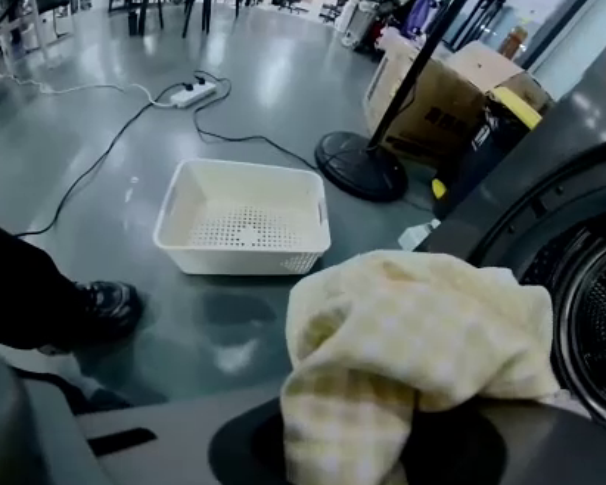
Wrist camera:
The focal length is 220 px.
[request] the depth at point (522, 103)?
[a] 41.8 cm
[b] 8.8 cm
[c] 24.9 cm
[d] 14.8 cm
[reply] [a]
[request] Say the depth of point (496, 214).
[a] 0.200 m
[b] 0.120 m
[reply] [a]
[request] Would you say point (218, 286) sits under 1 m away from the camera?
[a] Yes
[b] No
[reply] [a]
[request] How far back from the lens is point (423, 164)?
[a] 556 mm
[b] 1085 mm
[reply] [b]
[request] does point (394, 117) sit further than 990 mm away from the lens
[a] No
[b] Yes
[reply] [a]
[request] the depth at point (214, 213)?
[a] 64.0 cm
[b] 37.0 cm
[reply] [a]
